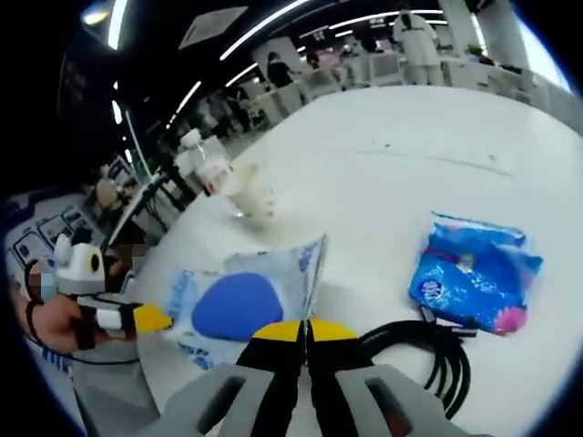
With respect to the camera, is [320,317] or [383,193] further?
[383,193]

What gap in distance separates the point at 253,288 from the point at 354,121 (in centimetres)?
46.0

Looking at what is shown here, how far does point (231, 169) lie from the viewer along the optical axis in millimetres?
300

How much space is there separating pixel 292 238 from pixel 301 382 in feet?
0.568

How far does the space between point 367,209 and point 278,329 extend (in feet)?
0.601

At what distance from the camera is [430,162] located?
0.762ft

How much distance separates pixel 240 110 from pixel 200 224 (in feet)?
13.949

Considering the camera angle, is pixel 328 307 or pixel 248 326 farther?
pixel 328 307

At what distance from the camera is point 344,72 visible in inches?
76.41

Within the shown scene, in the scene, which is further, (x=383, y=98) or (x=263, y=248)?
(x=383, y=98)

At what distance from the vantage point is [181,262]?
1.116 feet

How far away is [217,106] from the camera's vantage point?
3.662 m

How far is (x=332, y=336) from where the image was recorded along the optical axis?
8.3 cm

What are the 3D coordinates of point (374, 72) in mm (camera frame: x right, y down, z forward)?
(871, -1832, 1590)

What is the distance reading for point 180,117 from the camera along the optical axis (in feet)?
11.472

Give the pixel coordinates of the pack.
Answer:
(239, 303)

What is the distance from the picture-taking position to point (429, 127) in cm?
29.1

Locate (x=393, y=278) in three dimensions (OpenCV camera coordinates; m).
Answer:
(0.086, 0.046, 0.161)
